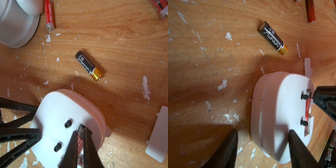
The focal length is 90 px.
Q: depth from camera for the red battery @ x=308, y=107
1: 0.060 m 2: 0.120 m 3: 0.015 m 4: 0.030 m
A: 2
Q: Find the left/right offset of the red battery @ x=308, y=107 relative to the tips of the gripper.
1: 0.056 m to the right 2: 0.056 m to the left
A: 1
